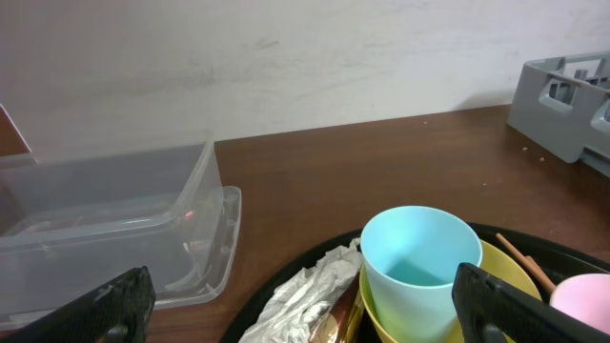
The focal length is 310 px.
If this image is rotated 90 degrees clockwise, would the pink cup near <581, 294> end up below or above the gripper? Answer: Below
From the camera's view, does the pink cup near <581, 294> add to the count of things on the gripper's left side? Answer: No
If I draw an arrow from the gripper to the light-blue cup near <417, 241>, does it point left or right? Answer: Right
For the slowest grab of the yellow bowl near <498, 265>, should the gripper parked at the left or right edge of the picture be used? Answer: Left
After mirroring the image left-to-right, on which side of the gripper, right or left, would the light-blue cup near <417, 241> sit? Answer: Left
